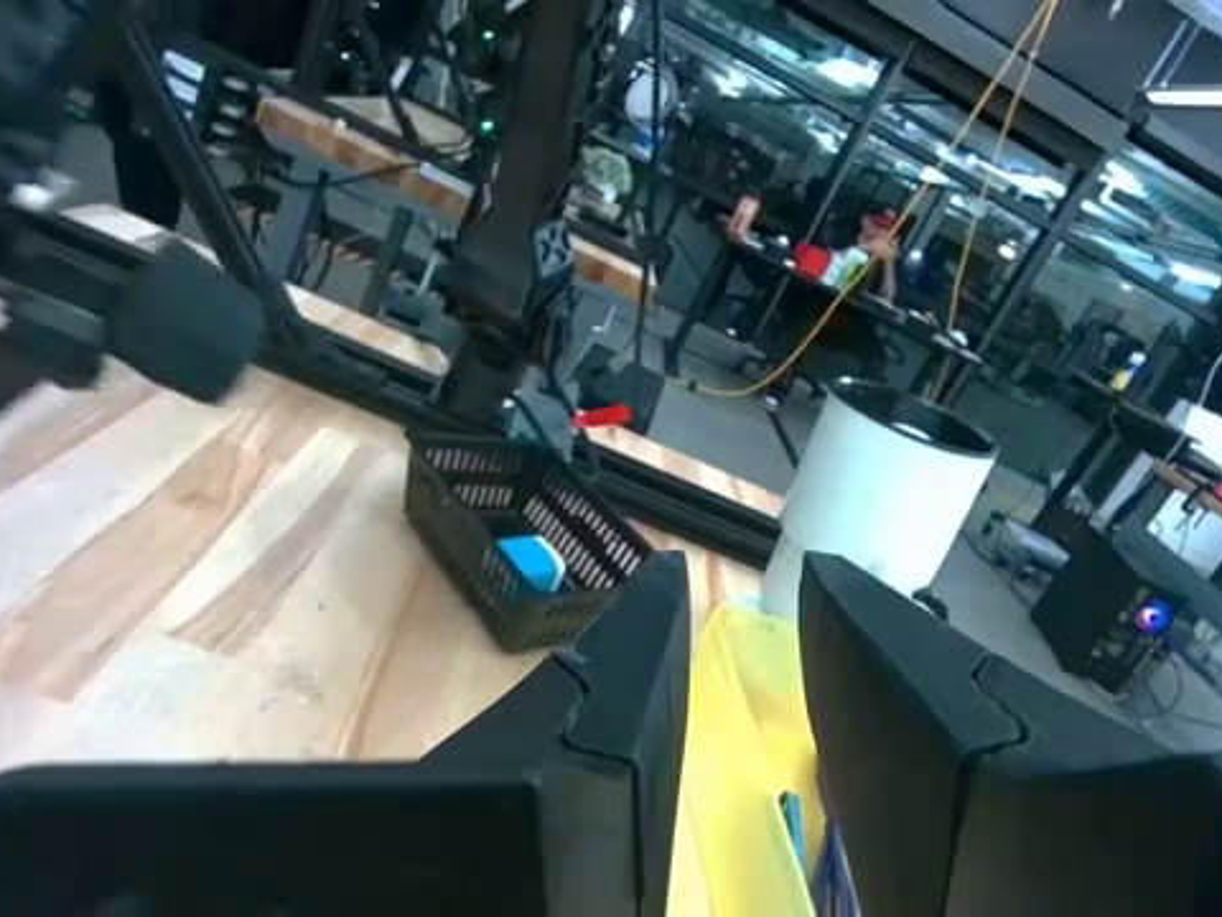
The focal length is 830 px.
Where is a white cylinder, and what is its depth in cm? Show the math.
Location: (897, 462)
Endpoints: (795, 483), (948, 551)
Apparent span = √((948 - 795)² + (551 - 483)²) = 167 px
Real span ≈ 9.8 cm
Distance from the camera = focal length · real span / apparent span = 830 · 9.8 / 167 = 48.7 cm
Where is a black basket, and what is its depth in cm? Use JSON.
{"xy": [495, 487], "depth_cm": 54.9}
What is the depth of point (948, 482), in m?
0.462
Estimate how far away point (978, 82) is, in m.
3.979
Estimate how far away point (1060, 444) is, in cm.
452.6
